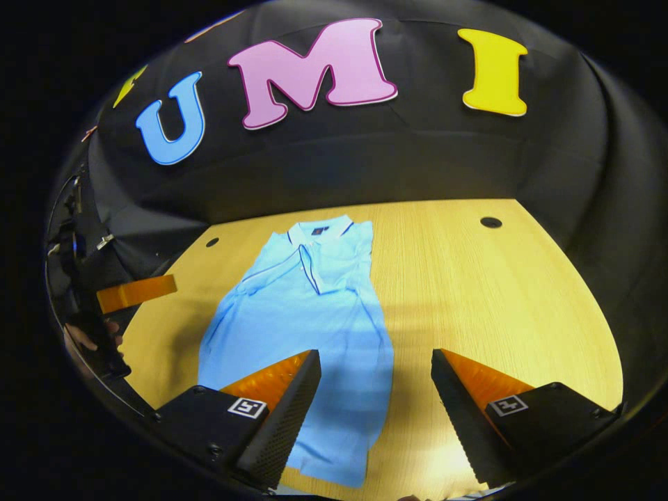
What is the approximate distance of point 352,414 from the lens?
192 mm

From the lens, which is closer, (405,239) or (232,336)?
(232,336)

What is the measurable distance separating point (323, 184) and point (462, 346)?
1.724 ft

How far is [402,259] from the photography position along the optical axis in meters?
0.399

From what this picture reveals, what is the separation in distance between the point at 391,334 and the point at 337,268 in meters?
0.179

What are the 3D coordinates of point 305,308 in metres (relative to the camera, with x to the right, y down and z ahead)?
(-0.049, 0.107, 0.356)

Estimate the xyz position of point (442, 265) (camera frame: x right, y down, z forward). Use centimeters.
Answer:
(18.9, 2.9, 35.6)

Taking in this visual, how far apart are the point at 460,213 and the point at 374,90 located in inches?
15.42

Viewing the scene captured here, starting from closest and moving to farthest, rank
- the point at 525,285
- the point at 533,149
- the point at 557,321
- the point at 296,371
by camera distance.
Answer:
the point at 296,371 < the point at 557,321 < the point at 525,285 < the point at 533,149

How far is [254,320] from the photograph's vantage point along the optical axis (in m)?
0.359

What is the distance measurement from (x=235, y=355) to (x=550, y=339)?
1.553ft

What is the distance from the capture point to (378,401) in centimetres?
19.9

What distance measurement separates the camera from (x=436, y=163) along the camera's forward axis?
1.523 ft

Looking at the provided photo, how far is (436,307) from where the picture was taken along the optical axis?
28.9 centimetres

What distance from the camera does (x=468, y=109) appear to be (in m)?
0.327

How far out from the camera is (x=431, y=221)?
47.9 cm

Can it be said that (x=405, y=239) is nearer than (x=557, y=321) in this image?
No

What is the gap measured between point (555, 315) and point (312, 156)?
0.618 meters

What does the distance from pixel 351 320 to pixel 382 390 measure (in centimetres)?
12.7

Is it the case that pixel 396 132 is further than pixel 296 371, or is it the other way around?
pixel 396 132

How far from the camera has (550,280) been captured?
0.241 meters

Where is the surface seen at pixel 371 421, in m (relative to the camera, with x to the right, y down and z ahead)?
(0.031, 0.217, 0.178)

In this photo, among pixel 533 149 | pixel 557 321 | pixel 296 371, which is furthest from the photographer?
pixel 533 149
